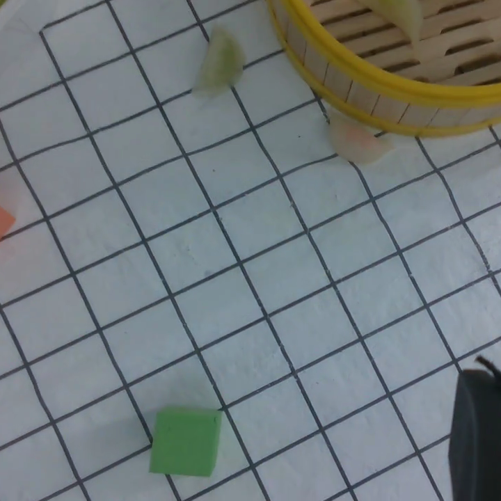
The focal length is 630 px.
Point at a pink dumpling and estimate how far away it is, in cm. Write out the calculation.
Position in the image: (355, 142)
Edge pixels: (328, 126), (380, 158)
Size in the image = sqrt((380 - 328)^2 + (158 - 126)^2) = 61 px
True size ≈ 4.1 cm
Distance from the camera = focal length * true size / size in the image = 630 * 4.1 / 61 = 42.3 cm
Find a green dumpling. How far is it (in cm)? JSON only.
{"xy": [217, 58], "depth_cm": 41.9}
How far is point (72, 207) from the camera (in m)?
0.404
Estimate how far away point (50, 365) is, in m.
0.391
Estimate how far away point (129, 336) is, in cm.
39.6
